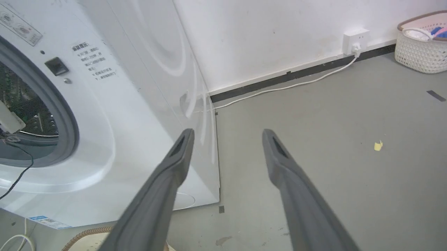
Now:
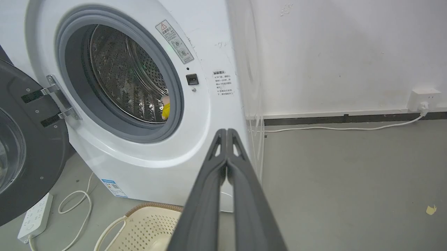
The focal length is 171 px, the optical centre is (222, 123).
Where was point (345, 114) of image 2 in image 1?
[288, 71]
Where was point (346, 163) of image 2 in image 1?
[297, 121]
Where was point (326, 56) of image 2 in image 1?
[255, 12]
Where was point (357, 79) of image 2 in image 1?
[291, 32]
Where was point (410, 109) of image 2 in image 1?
[345, 53]
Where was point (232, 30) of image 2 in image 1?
out of view
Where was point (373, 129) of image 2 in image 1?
[315, 81]
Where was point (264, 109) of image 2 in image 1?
[208, 86]
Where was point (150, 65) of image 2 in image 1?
hidden
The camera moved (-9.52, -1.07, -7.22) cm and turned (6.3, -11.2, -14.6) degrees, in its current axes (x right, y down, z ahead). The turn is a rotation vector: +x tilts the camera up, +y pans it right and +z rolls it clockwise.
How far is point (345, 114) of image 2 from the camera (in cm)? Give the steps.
In image 1: (288, 71)
Lens distortion: small
Corrected for the turn = (288, 71) rotated by (-6.3, 11.2, 14.6) degrees = (338, 110)
Disparity in x = 338 - 345 = -7 px, too small to triangulate
Depth by eye ~ 81.4 cm
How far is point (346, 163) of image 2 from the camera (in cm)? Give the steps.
In image 1: (297, 121)
Lens distortion: small
Corrected for the turn = (297, 121) rotated by (-6.3, 11.2, 14.6) degrees = (337, 167)
Disparity in x = 337 - 346 = -9 px, too small to triangulate
Depth by eye ~ 66.3 cm
